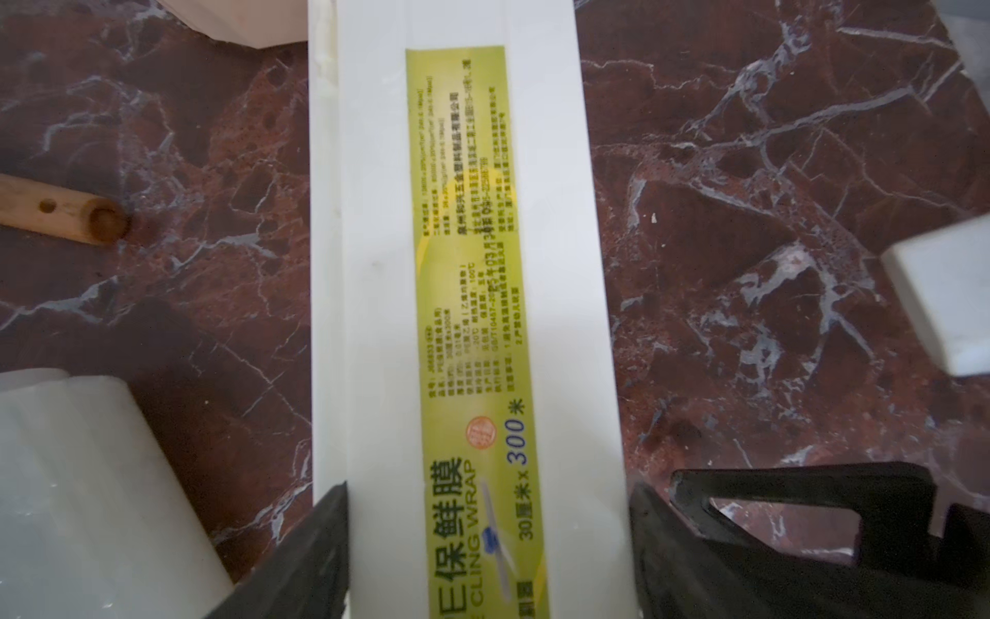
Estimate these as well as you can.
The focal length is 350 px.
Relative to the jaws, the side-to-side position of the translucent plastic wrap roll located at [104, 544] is 5.1in to the left.
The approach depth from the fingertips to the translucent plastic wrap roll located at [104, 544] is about 0.3in.
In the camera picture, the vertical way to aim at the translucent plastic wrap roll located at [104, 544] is down.
